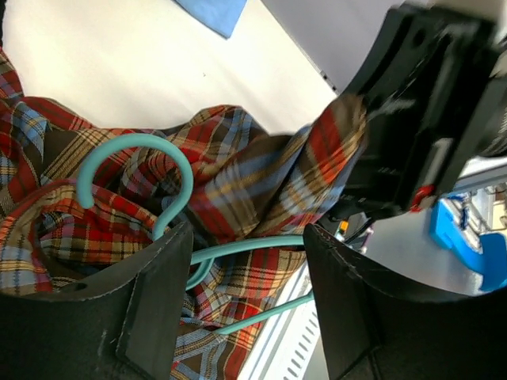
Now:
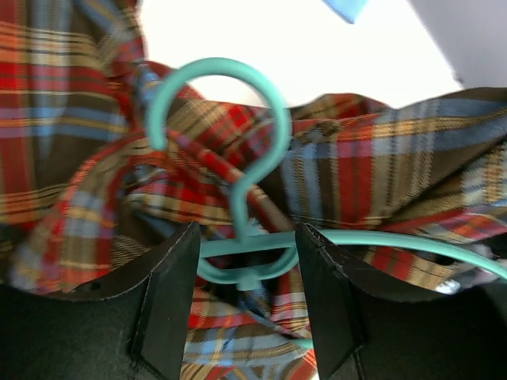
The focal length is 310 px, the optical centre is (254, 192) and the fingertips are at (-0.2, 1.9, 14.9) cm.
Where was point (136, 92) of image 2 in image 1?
[18, 130]
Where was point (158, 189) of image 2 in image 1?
[66, 233]
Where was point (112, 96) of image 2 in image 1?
out of view
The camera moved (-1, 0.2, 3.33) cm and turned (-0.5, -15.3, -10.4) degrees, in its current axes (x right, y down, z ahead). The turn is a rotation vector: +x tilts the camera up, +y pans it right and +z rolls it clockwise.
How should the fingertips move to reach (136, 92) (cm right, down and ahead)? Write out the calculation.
Match in image 1: (18, 130)
Lens distortion: small
With the camera's turn undone = (18, 130) rotated by (0.5, 15.3, 10.4) degrees = (141, 107)
Parallax in y = 107 − 92 = 15 px
Pixels from centre = 107 − 192 = -85 px
Depth = (focal length × move down − pixels from centre × move ahead) ÷ parallax = (310 × 0.2 − (-85) × 3.33) ÷ 15 = (62 − (-283.05)) ÷ 15 = 345.05 ÷ 15 = 23.0 cm
Right of the camera ≈ -8.8 cm
Down from the camera ≈ -7.6 cm
From the fingertips = (right, down, depth) − fingertips = (-8.8, -7.6, 23.0) − (-0.2, 1.9, 14.9) = (-8.6, -9.5, 8.1) cm
Between the fingers? no
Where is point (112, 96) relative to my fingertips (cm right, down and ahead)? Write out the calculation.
Match in image 1: out of view, so can't triangulate
Estimated depth ≈ 22.9 cm
Right of the camera ≈ -10.6 cm
Down from the camera ≈ -7.2 cm
From the fingertips = (right, down, depth) − fingertips = (-10.6, -7.2, 22.9) − (-0.2, 1.9, 14.9) = (-10.4, -9.1, 8.0) cm
Between the fingers? no
